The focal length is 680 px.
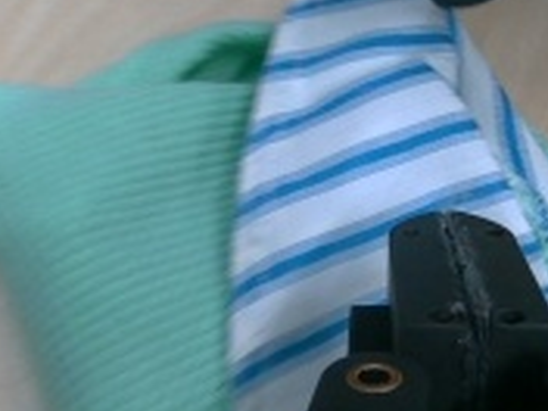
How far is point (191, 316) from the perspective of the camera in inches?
5.27

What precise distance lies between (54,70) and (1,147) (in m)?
0.046

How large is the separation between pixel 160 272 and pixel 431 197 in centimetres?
5.7

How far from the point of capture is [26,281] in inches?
5.47

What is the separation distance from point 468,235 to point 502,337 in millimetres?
21

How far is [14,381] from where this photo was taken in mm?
148

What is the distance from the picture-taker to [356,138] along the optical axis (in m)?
0.113

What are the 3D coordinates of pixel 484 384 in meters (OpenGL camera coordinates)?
(0.024, -0.020, -0.073)

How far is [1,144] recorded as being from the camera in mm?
149

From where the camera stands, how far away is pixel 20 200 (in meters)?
0.142

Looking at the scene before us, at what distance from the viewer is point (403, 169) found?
0.110 meters

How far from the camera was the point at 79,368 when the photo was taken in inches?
5.07

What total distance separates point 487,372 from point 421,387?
0.44 inches

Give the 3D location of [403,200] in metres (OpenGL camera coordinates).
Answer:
(0.021, 0.001, -0.108)

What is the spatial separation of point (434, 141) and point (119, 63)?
0.313ft

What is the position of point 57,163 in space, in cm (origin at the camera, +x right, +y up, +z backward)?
(-4.2, 0.8, -14.5)

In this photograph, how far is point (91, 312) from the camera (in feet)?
0.439

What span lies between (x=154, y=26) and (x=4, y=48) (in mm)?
38
